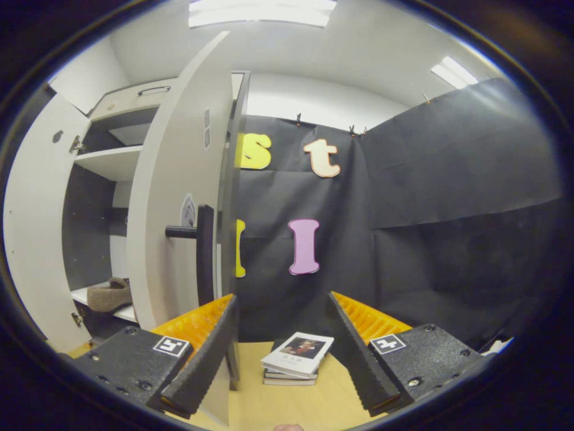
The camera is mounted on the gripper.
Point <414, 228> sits 75 cm from the camera.
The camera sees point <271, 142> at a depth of 100 cm.
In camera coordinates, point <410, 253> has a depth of 76 cm.
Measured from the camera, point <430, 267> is 66 cm away.
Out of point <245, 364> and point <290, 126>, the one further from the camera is point <290, 126>.
